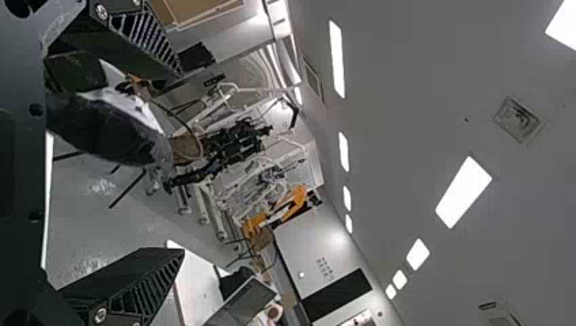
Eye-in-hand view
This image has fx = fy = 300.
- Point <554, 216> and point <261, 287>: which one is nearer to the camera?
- Point <261, 287>
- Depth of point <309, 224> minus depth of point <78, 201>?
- 6.38 metres
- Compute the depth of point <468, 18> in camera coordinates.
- 1.97 metres
